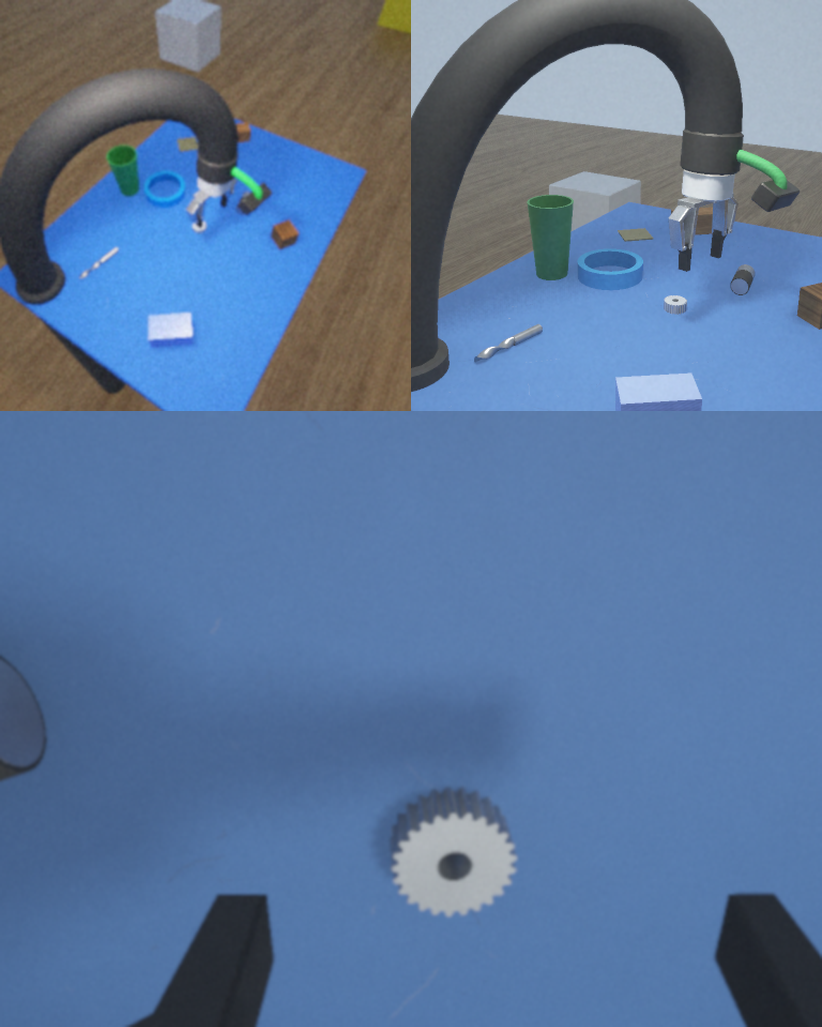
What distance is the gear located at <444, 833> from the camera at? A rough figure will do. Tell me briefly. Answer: 18 centimetres, roughly.
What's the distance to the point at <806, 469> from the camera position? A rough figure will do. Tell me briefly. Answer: 16 centimetres or so.
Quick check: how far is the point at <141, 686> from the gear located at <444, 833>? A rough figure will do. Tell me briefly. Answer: About 7 centimetres, straight-line.
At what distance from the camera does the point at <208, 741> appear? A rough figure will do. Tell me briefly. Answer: That's 18 centimetres.
